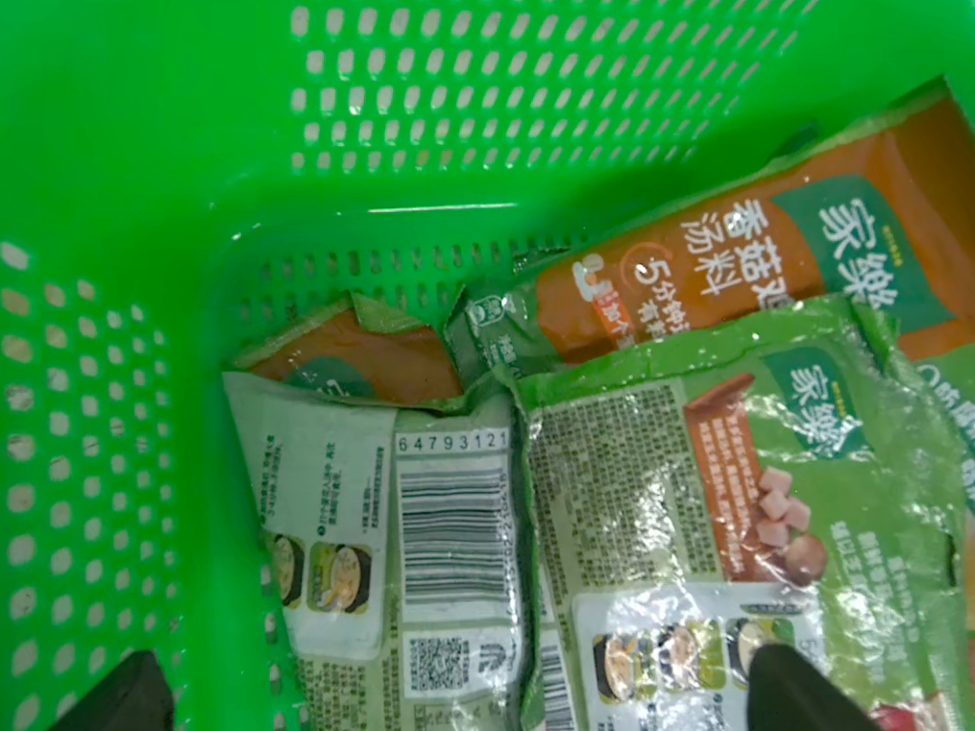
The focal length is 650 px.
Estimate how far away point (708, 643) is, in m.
0.167
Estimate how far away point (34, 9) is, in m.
0.101
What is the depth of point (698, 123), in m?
0.203
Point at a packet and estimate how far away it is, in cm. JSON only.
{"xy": [385, 503], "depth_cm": 16.3}
